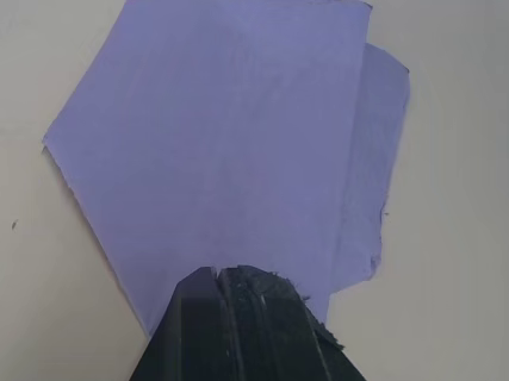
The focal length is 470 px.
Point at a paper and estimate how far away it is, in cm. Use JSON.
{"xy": [199, 142], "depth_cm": 11.5}
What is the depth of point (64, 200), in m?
0.109
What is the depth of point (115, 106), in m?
0.121
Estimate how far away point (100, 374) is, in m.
0.092
